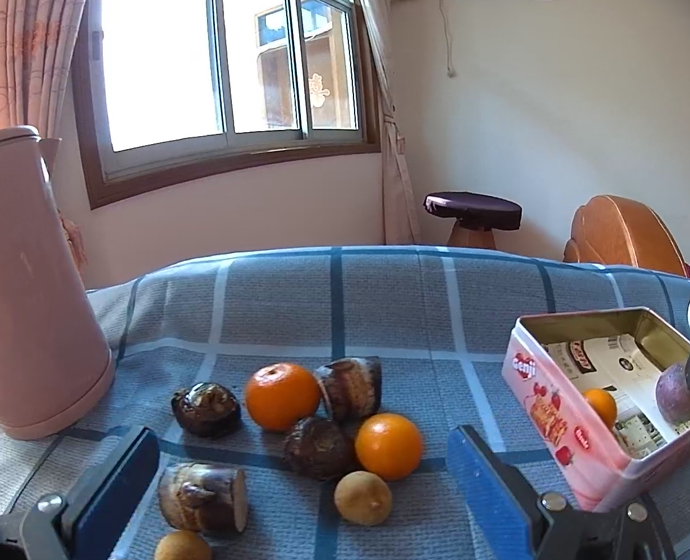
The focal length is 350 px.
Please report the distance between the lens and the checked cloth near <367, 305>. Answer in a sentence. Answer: The checked cloth near <367, 305> sits about 1.0 feet away.
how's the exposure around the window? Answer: Part of the window is blown out to white by bright daylight.
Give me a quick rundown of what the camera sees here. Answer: A gripper is over a surface covered in blue-grey checked cloth, with orange fruits, dark brown lumps, cut striped chunks and small tan round items in front of it. A pink kettle-like container is on the left and an open pink tin with a few items inside is on the right. Behind are a window with curtains, a purple-topped stool and an orange-brown rounded piece of furniture.
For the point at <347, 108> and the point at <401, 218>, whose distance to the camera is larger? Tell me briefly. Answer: Farther: the point at <401, 218>
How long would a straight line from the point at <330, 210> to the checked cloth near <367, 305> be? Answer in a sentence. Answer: The distance is about 5.3 feet.
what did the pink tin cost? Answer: Can't tell from a photo.
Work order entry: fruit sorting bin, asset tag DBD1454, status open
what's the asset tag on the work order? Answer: DBD1454
